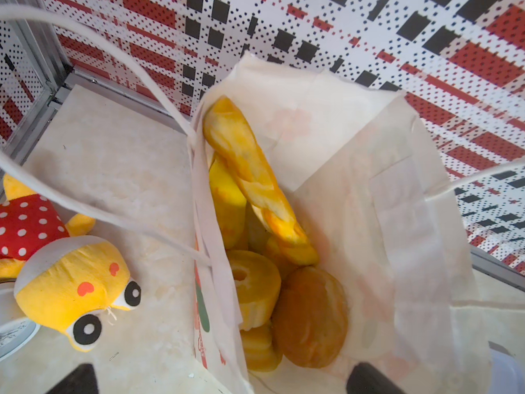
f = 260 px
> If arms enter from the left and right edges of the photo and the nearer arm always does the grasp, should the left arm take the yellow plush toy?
yes
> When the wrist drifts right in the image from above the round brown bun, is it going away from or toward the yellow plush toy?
away from
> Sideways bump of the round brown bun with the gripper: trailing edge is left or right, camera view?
left
